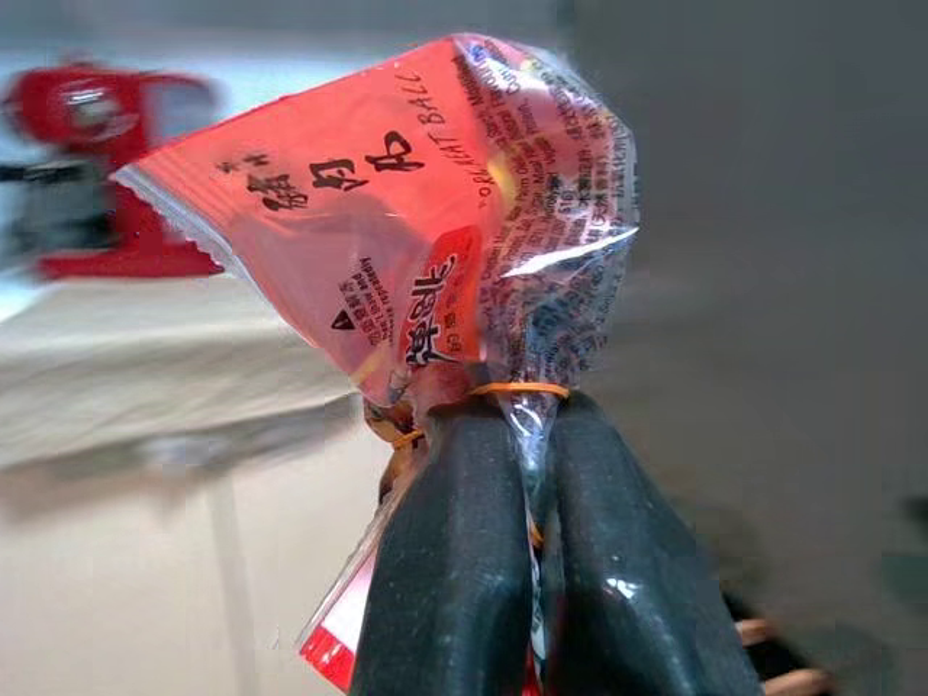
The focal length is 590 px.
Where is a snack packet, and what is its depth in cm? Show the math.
Location: (429, 209)
Endpoints: (305, 91), (597, 347)
Apparent size = √((597 - 305)² + (347 - 91)²) = 388 px
Physical size ≈ 6.9 cm
Distance = focal length × physical size / apparent size = 590 × 6.9 / 388 = 10.5 cm
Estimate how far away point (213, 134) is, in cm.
9.9
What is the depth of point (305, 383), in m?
0.540
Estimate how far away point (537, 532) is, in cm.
7.1
